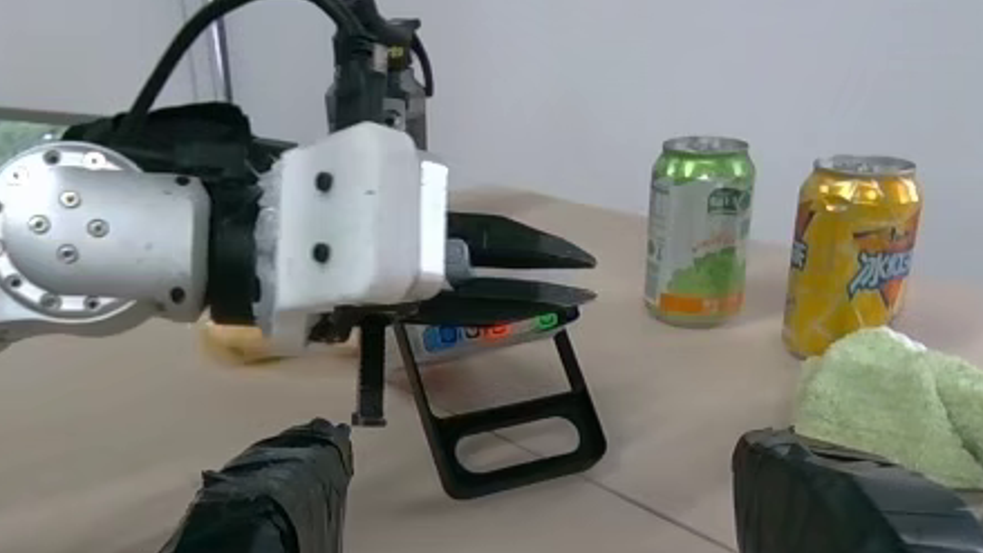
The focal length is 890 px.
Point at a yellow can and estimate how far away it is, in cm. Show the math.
Location: (858, 202)
Edge pixels: (794, 250), (909, 265)
Span in the image = sqrt((909 - 794)^2 + (265 - 250)^2) = 116 px
Physical span: about 5.4 cm
Depth = focal length * physical span / span in the image = 890 * 5.4 / 116 = 41.4 cm
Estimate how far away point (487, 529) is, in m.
0.352
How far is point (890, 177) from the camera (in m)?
0.425
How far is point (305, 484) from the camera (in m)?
0.086
